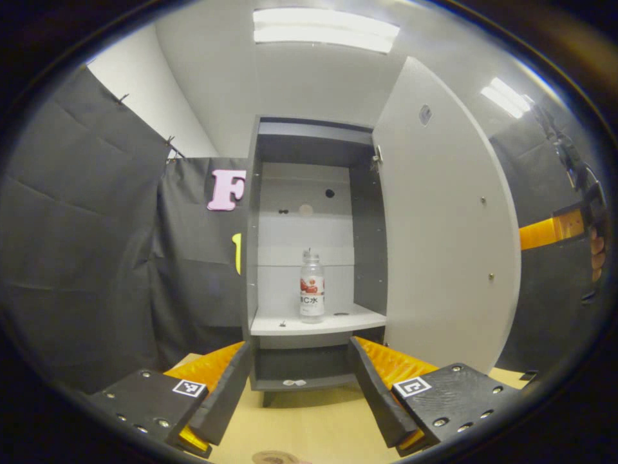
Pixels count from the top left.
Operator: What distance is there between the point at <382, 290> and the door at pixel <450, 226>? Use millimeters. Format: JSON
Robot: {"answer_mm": 329}
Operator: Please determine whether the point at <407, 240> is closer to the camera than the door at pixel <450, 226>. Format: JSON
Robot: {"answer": false}
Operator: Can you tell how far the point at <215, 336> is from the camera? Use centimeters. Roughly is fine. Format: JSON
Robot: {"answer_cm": 88}
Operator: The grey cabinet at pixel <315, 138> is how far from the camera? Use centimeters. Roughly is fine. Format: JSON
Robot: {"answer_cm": 58}
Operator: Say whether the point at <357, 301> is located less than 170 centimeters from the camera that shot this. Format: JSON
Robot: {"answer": true}
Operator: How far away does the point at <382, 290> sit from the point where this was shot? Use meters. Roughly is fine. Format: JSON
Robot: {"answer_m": 0.55}
